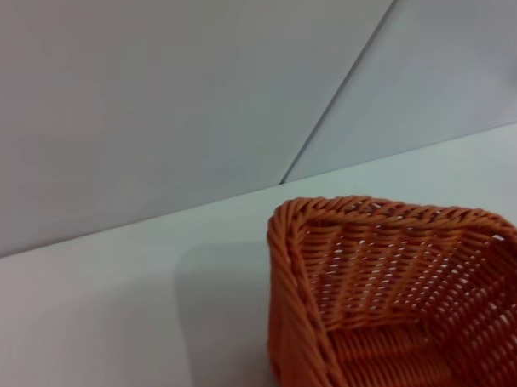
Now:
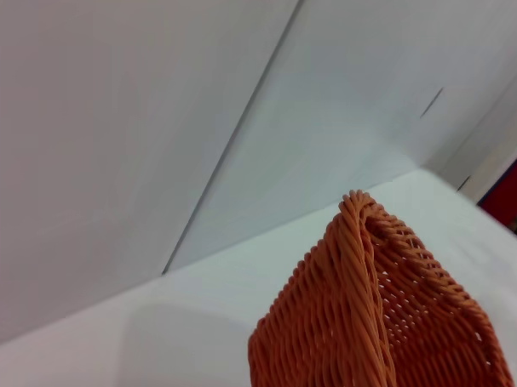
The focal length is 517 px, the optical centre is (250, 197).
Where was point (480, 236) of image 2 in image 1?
out of view
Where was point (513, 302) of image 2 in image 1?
out of view
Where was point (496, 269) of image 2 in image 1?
out of view
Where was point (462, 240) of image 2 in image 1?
out of view
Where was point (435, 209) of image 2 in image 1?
out of view
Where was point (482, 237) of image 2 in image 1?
out of view
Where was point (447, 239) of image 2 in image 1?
out of view
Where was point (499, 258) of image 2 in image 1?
out of view
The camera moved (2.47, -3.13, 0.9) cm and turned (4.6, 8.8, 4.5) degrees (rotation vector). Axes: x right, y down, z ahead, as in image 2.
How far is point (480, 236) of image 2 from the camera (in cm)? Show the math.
Same point in image 1: out of view, so can't triangulate
Depth by eye ~ 79.1 cm
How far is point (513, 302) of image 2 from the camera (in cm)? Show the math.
Same point in image 1: out of view, so can't triangulate
Depth by eye ~ 67.0 cm
